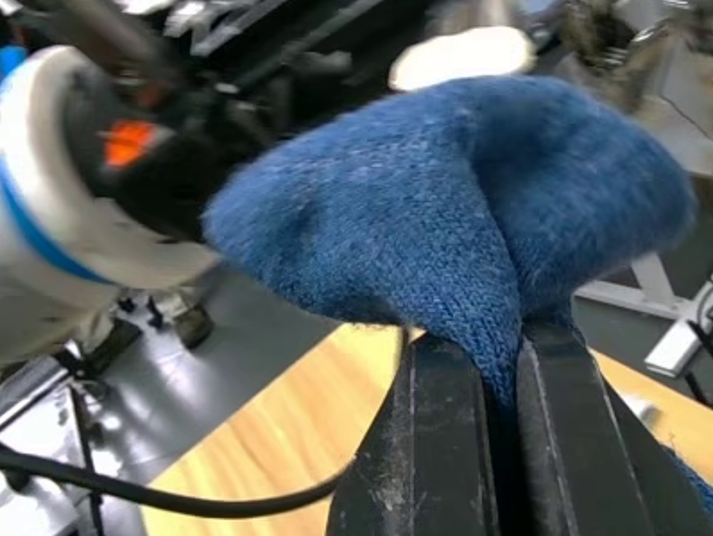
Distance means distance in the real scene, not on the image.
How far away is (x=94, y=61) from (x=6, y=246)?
54 millimetres

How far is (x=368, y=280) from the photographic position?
0.300 feet

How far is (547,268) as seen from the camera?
0.311 feet

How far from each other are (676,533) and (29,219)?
0.158 m

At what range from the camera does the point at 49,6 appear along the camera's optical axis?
0.447 feet

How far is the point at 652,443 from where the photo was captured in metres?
0.068

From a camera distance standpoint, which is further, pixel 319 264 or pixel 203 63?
pixel 203 63

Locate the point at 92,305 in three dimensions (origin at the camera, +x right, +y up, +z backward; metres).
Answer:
(-0.072, -0.010, -0.199)

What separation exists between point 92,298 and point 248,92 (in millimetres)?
79

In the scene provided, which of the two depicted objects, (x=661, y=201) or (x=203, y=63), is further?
(x=203, y=63)

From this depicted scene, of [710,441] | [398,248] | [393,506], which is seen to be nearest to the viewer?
[393,506]

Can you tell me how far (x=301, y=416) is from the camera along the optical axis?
554mm

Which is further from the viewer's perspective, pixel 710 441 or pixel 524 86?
pixel 710 441

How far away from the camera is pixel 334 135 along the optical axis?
103 millimetres

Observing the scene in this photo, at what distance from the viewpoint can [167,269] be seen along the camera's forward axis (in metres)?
0.188

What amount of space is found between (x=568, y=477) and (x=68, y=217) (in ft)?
0.479

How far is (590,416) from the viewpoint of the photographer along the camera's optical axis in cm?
6.8

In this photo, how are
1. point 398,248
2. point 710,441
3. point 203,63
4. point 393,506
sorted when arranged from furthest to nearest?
point 710,441, point 203,63, point 398,248, point 393,506

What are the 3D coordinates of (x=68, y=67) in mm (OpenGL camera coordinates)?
(-68, 48, -172)

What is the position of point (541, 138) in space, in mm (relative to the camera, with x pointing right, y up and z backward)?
(27, 19, -101)

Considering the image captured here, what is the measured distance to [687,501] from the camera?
0.063 metres
